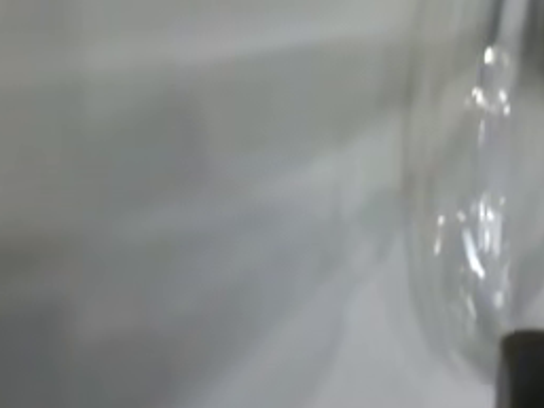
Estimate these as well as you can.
- What's the camera depth reading for pixel (32, 343), in cm?
= 11.4
- I need to know which is nearer the camera, pixel (388, 56) or the cup lid at (502, 157).
= pixel (388, 56)
- Depth reading at pixel (405, 392), in cm?
= 19.4
